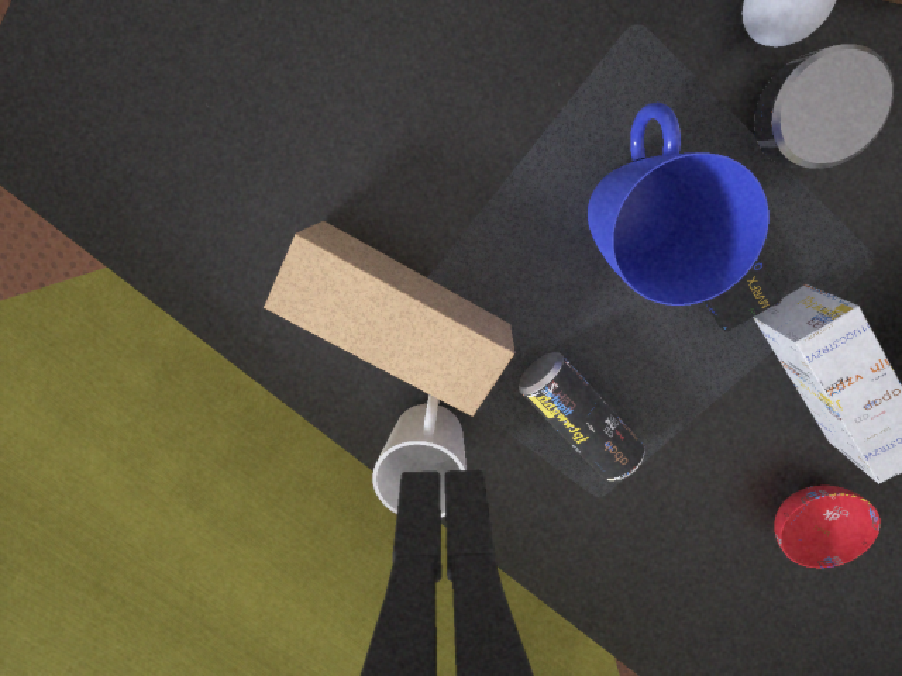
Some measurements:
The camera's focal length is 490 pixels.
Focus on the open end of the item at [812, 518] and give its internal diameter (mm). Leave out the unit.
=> 92
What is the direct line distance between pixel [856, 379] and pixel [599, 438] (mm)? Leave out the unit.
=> 210
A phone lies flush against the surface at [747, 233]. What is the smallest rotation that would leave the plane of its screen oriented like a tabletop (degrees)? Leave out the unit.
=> 89
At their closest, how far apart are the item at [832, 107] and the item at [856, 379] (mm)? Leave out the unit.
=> 104
